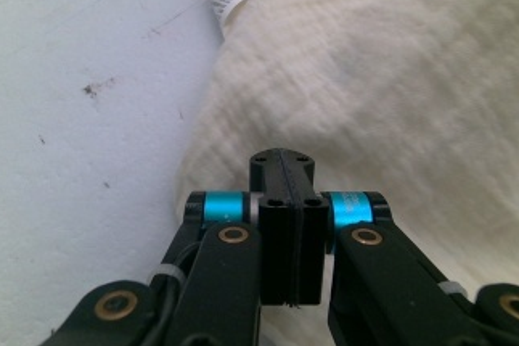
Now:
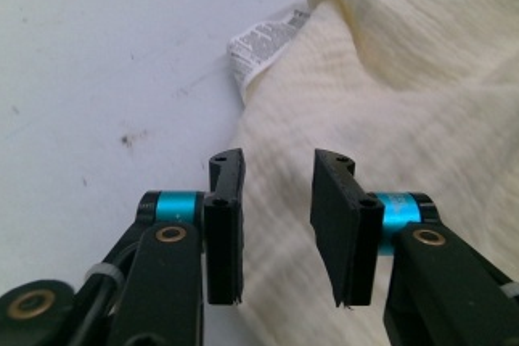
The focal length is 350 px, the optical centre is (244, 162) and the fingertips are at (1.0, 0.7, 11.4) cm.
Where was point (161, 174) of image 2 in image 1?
[132, 127]
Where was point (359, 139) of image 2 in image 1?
[356, 72]
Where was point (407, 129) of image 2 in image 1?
[420, 53]
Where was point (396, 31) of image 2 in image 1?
out of view
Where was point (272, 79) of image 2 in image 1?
[249, 9]
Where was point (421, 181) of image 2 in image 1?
[436, 123]
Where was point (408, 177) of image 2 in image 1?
[419, 120]
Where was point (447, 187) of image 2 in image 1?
[469, 128]
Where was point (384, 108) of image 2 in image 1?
[394, 23]
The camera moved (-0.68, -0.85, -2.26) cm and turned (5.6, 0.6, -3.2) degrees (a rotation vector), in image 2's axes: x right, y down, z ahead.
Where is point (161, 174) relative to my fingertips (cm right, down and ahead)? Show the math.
In image 1: (132, 127)
Lens distortion: small
With the camera's turn undone = (132, 127) rotated by (-5.6, -0.6, 3.2) degrees = (130, 155)
Parallax in x = 130 - 161 = -31 px
Pixels from centre = 130 - 244 = -114 px
Depth = (focal length × move right - pixels from centre × move ahead) / parallax = (350 × (-0.68) - (-114) × (-2.26)) / (-31) = (-238 - 257.64) / (-31) = -495.64 / (-31) = 16.0 cm
Right of the camera = (x - centre x) × depth / focal length = (161 - 244) × 16.0 / 350 = -3.8 cm
Down from the camera = (y - centre y) × depth / focal length = (174 - 162) × 16.0 / 350 = 0.5 cm
From the fingertips = (right, down, depth) - fingertips = (-3.8, 0.5, 16.0) - (1.0, 0.7, 11.4) = (-4.8, -0.2, 4.6) cm
Between the fingers? no
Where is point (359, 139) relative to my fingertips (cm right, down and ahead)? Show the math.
In image 1: (356, 72)
Lens distortion: small
With the camera's turn undone = (356, 72) rotated by (-5.6, -0.6, 3.2) degrees = (354, 114)
Parallax in y = 114 - 139 = -25 px
Pixels from centre = 114 - 162 = -48 px
Depth = (focal length × move down - pixels from centre × move ahead) / parallax = (350 × (-0.85) - (-48) × (-2.26)) / (-25) = (-297.5 - 108.48) / (-25) = -405.98 / (-25) = 16.2 cm
Right of the camera = (x - centre x) × depth / focal length = (359 - 244) × 16.2 / 350 = 5.3 cm
Down from the camera = (y - centre y) × depth / focal length = (139 - 162) × 16.2 / 350 = -1.1 cm
From the fingertips = (right, down, depth) - fingertips = (5.3, -1.1, 16.2) - (1.0, 0.7, 11.4) = (4.3, -1.8, 4.8) cm
Between the fingers? no
